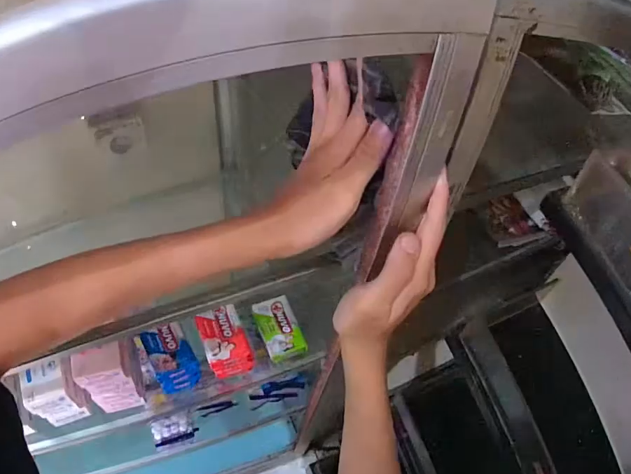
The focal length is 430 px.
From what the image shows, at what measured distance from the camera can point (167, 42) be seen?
0.138 m

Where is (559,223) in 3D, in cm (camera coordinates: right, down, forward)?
(18.2, -1.7, 28.2)

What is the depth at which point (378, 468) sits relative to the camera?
13.76 inches

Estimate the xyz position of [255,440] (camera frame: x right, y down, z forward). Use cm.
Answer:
(-12.6, 46.1, 89.6)

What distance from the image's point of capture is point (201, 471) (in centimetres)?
84.0

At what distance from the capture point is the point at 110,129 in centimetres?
58.8

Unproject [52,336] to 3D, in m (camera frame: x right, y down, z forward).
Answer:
(-0.171, 0.062, 0.238)

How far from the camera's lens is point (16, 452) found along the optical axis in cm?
21.4

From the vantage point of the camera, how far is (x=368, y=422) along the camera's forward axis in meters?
0.344

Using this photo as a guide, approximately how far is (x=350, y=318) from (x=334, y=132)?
137 millimetres

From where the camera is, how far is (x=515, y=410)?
1.247 feet

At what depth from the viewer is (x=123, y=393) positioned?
0.428 m

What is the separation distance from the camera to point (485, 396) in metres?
0.417
